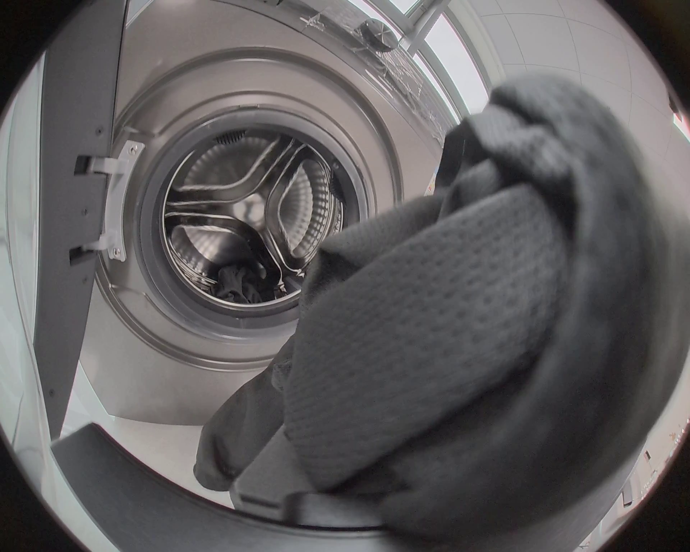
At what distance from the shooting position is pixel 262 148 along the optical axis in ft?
1.268

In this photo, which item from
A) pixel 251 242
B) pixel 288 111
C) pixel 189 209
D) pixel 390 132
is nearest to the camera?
pixel 288 111

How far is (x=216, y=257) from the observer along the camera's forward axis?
17.53 inches

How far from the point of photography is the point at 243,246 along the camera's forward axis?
0.471 m

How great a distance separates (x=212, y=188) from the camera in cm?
36.1

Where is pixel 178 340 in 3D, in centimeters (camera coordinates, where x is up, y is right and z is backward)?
(-9.5, -24.2, -20.6)

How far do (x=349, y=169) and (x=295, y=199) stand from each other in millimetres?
320

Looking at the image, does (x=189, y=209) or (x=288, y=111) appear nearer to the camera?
(x=288, y=111)

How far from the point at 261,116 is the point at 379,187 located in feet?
0.628

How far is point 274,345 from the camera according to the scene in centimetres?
30.3

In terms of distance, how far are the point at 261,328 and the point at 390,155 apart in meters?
0.340

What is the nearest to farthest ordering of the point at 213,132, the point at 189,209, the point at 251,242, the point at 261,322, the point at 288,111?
the point at 213,132
the point at 288,111
the point at 261,322
the point at 189,209
the point at 251,242

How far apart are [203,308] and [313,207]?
1.383ft

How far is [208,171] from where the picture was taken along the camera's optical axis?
0.344 metres

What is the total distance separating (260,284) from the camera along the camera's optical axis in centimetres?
44.8

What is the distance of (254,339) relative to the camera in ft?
0.889

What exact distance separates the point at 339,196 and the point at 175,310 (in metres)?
0.294

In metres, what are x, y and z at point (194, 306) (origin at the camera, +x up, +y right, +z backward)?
(-0.045, -0.219, -0.224)

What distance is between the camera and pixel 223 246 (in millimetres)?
443

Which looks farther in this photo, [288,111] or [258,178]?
[258,178]

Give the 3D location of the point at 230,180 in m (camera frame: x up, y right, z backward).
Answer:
(0.227, -0.274, -0.376)

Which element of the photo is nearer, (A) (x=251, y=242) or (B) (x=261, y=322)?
(B) (x=261, y=322)

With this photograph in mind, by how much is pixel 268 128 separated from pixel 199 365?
351 millimetres
